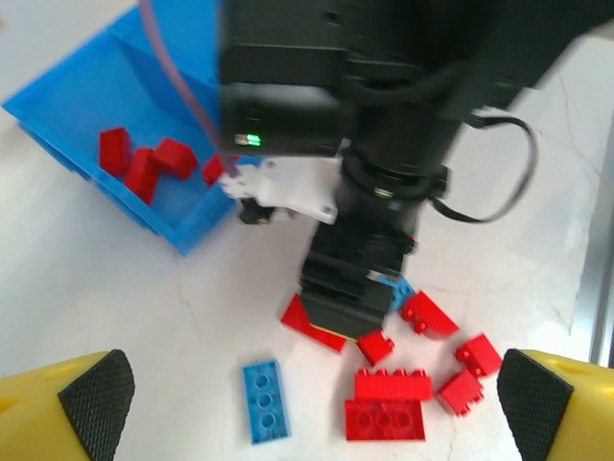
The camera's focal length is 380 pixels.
> which way from the jaws is the light-blue lego seen at [267, 412] in the image, right or left?
left
> is the red lego seen at [429, 321] on the left of the claw?
no
> Down or up in the picture: which way must the red lego seen at [429, 321] go to end up at the light-blue lego seen at [267, 412]?
down
